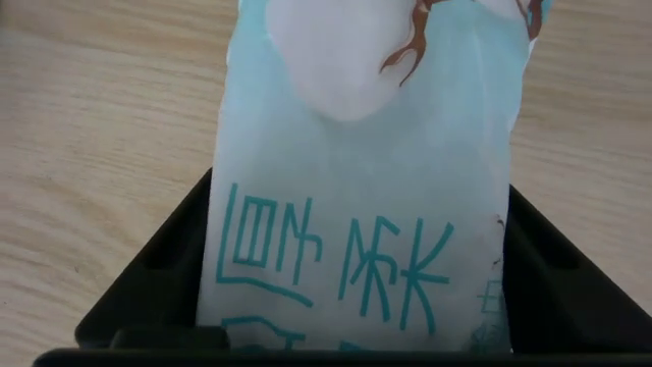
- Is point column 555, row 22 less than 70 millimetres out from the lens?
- Nope.
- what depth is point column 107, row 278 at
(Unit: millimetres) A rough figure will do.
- 173 millimetres.
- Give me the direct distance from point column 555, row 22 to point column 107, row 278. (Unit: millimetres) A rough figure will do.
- 261 millimetres.
